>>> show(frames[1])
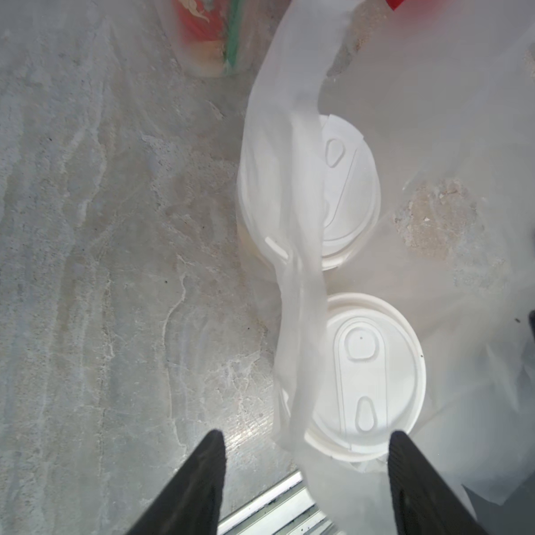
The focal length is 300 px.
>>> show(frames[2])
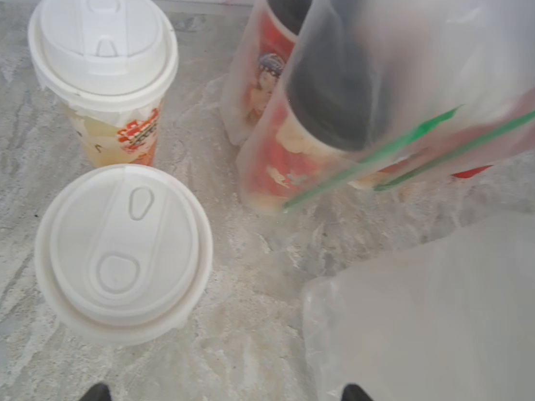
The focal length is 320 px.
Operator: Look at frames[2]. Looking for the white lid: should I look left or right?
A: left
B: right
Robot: A: left
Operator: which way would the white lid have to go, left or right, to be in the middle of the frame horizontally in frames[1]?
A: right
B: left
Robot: B: left
